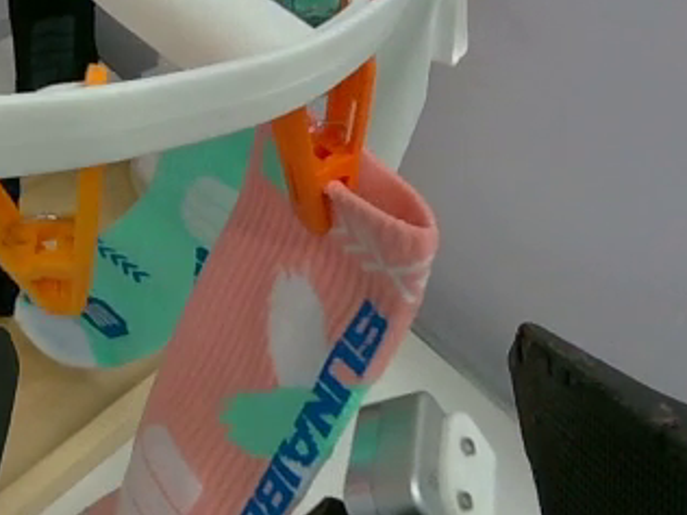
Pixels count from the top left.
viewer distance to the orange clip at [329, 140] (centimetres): 22.3
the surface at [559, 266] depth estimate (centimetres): 68.3
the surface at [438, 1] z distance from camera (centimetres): 47.5
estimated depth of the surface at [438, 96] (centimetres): 65.9
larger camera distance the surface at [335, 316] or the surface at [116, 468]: surface at [116, 468]
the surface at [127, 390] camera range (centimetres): 63.0
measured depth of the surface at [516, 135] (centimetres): 64.0
